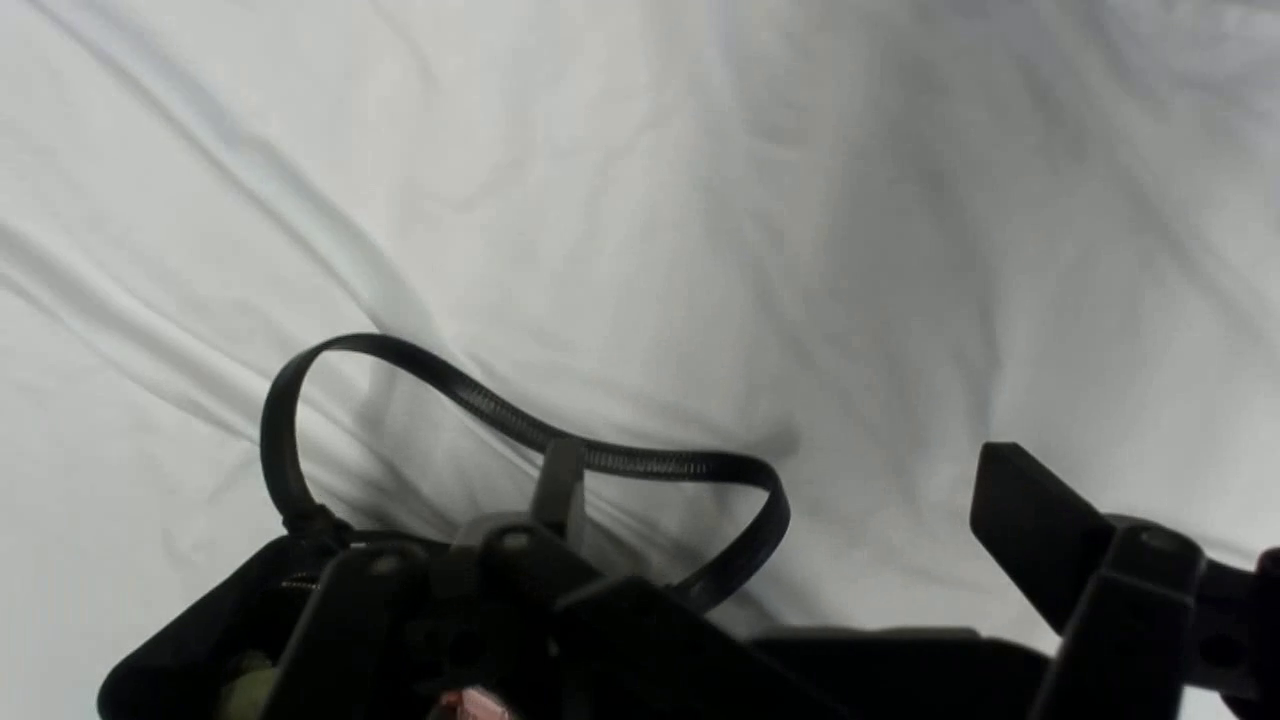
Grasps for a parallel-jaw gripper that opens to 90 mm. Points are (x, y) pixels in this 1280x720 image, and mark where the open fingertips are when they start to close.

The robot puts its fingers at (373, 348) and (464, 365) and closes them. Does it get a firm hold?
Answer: No

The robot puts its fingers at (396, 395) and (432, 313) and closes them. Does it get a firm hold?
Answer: Yes

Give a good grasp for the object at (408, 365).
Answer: [[405, 387], [432, 326]]

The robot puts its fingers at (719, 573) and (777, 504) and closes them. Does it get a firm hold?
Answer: No

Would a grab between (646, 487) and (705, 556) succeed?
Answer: No

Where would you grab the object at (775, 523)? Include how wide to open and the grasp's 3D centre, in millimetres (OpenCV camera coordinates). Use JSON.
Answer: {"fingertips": [[714, 516], [774, 565]], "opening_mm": 36, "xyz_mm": [47, 83, 345]}

